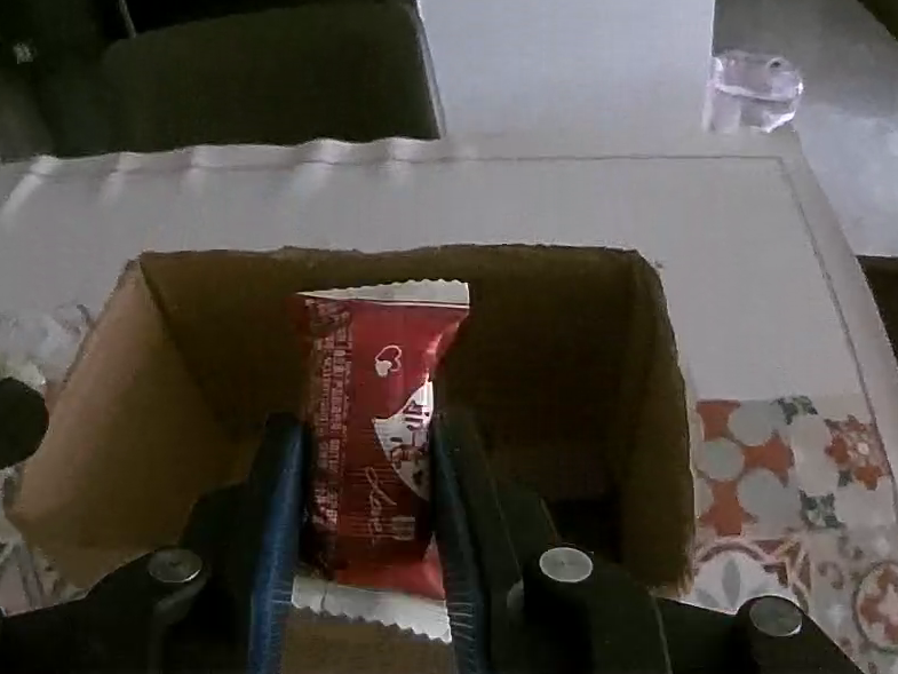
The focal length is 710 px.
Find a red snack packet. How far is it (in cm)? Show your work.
Location: (378, 343)
Opposite edges: (382, 285), (396, 563)
Span in the image = √((396 − 382)² + (563 − 285)²) = 278 px
True span ≈ 4.8 cm
Distance = focal length × true span / span in the image = 710 × 4.8 / 278 = 12.3 cm
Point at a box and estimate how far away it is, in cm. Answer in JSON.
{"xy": [562, 359], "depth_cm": 31.3}
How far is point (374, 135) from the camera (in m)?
0.683
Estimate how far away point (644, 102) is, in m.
1.399
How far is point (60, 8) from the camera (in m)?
1.644
